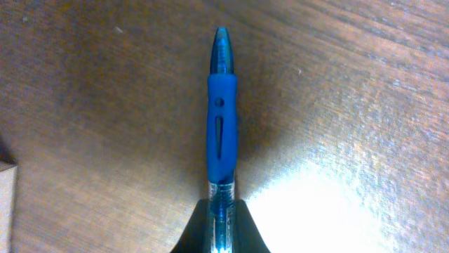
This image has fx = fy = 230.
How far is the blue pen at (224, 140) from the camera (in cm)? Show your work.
Physical span ≈ 1.1 cm
Endpoints: (207, 140), (236, 140)
Span in the image = 236 - 207 = 29 px
Distance = focal length * physical span / span in the image = 230 * 1.1 / 29 = 8.7 cm
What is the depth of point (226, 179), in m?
0.09
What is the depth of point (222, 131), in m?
0.09
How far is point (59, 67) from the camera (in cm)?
9.8
